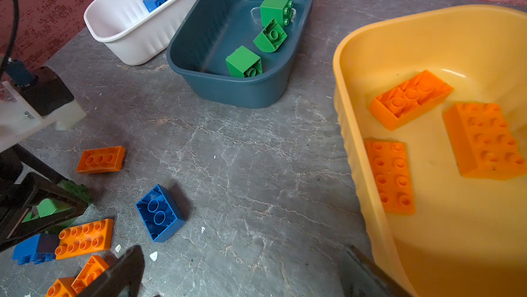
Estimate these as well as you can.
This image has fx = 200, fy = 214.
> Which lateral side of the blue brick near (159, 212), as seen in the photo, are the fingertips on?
right
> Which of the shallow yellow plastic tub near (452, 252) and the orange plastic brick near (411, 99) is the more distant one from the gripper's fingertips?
the orange plastic brick
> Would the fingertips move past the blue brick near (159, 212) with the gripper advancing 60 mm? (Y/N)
N
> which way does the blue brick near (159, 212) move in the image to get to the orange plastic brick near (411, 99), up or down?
up
